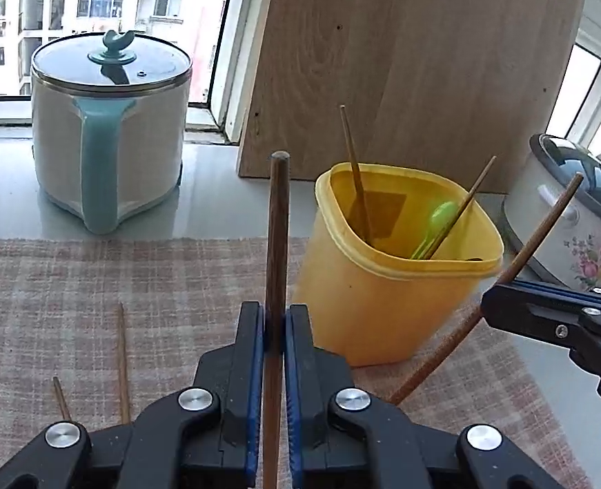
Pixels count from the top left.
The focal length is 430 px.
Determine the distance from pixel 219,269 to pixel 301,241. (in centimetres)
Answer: Estimated: 10.3 cm.
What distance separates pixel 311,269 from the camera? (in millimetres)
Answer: About 328 mm.
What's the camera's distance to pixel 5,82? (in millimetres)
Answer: Roughly 461 mm.
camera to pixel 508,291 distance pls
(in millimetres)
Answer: 157 mm from the camera.
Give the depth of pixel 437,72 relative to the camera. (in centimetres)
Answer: Somewhere near 53.0 cm.
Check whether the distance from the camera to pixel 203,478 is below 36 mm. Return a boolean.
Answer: False
